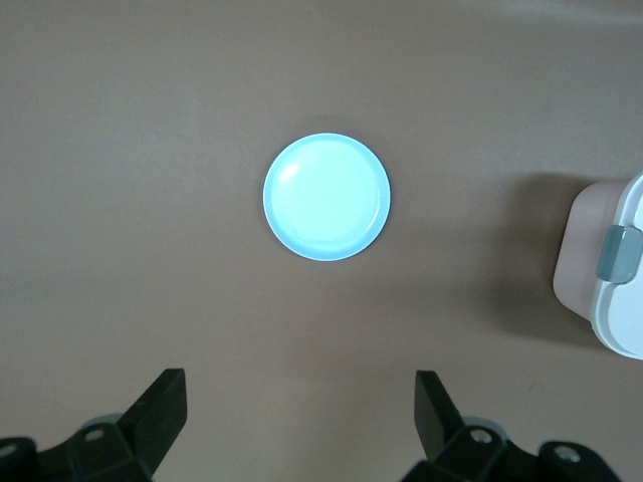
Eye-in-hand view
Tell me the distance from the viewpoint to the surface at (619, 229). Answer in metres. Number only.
0.440
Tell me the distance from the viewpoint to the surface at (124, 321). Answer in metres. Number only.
0.617
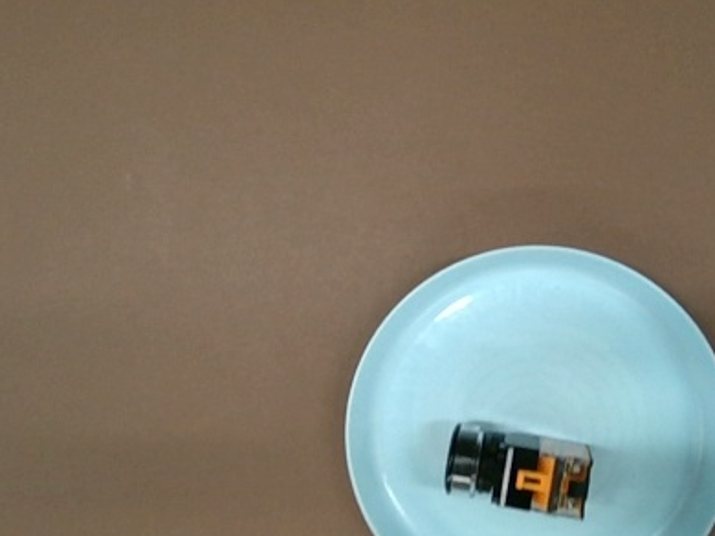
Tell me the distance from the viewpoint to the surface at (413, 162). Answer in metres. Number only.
0.365
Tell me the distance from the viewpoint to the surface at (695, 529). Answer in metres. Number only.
0.315
